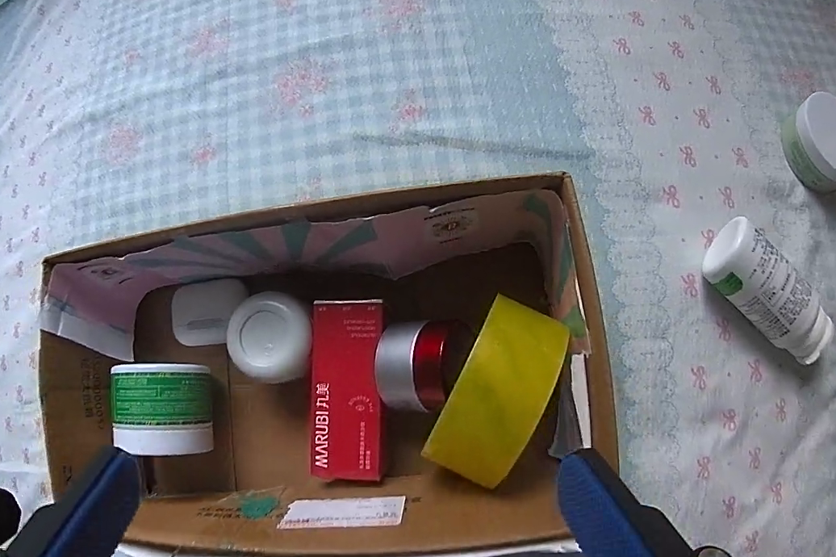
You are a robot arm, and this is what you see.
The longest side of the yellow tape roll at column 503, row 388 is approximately 3.4 in.
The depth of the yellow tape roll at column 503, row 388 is 8.1 in.
